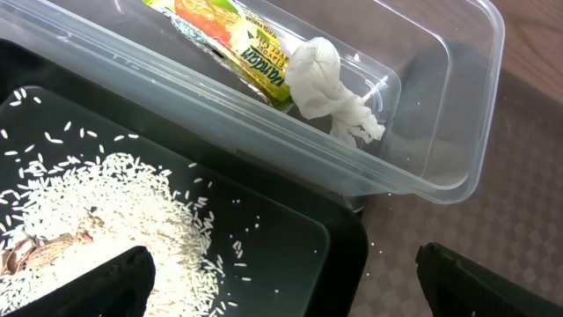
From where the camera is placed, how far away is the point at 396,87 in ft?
0.839

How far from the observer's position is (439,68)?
203 millimetres

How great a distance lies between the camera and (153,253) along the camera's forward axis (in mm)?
189

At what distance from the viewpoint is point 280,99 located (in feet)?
0.711

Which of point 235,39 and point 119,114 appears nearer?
point 119,114

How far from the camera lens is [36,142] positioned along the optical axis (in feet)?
0.623

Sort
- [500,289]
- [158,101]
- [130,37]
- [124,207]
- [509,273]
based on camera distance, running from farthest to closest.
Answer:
[509,273], [130,37], [124,207], [158,101], [500,289]

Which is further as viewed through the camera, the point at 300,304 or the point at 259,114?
the point at 300,304

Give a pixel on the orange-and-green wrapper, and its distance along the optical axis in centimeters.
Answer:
(230, 40), 22.2 centimeters

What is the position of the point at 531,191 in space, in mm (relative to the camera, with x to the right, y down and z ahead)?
(245, 32, 279)

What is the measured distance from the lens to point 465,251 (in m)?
0.247

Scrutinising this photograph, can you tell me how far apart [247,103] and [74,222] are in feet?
0.486

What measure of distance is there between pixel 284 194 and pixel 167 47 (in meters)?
0.147

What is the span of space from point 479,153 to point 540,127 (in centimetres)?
23.9

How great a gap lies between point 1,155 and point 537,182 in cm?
45.0

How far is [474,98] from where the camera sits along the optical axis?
0.524ft

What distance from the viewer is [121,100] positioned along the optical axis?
179 mm

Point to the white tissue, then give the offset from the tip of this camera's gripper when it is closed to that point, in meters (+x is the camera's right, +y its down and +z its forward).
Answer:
(330, 88), offset (0.033, -0.082, 0.099)

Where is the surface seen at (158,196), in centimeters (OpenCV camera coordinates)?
(-8.7, 2.6, 19.9)
